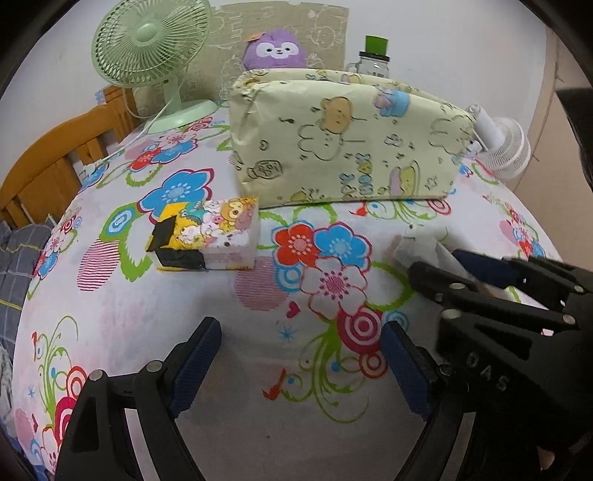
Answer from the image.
The photo places the spot at [156, 171] at a depth of 0.23m.
Of the spot at [140, 99] and the spot at [347, 78], the lower depth value goes to the spot at [347, 78].
The estimated depth of the spot at [387, 303] from the camera is 0.13m.
